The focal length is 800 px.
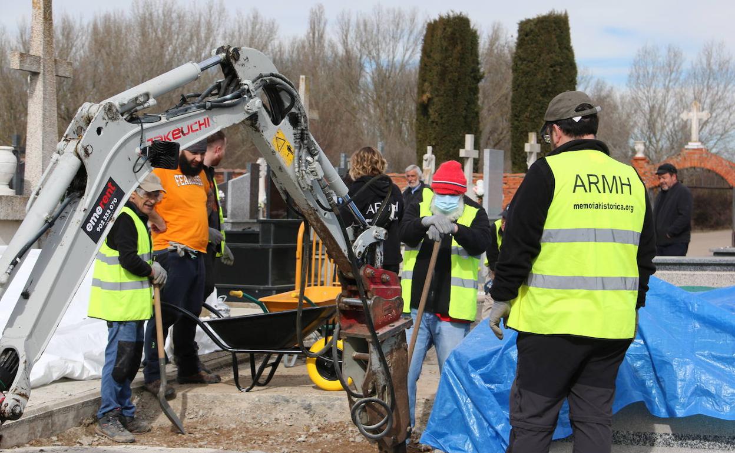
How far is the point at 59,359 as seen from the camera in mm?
5777

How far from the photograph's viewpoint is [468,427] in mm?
4395

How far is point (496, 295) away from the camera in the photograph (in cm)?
345

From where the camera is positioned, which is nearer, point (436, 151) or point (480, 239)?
point (480, 239)

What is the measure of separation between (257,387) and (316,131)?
104 ft

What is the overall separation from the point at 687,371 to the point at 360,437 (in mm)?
2172

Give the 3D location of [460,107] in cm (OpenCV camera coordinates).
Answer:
(383, -492, 3297)

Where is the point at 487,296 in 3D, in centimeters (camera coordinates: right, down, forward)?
(158, 92, 1051)

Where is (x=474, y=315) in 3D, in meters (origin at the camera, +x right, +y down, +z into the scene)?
(0.65, 0.54, 4.87)

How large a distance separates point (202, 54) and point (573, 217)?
33.1 meters

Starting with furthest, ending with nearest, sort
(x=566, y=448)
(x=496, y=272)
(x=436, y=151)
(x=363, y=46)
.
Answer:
(x=363, y=46)
(x=436, y=151)
(x=566, y=448)
(x=496, y=272)

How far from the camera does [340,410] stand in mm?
5590

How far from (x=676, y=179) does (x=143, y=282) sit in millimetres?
7200

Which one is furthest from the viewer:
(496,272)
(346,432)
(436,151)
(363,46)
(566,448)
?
(363,46)

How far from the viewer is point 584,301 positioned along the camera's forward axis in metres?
3.31

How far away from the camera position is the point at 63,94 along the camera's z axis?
28234 millimetres

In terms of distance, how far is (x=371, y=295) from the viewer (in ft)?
13.3

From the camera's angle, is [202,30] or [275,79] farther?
[202,30]

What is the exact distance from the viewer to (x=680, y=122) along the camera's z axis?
39781 mm

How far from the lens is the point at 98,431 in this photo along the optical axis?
5227mm

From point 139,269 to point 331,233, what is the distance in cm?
170

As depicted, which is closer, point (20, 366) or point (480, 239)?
point (20, 366)

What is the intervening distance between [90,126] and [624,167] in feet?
7.17
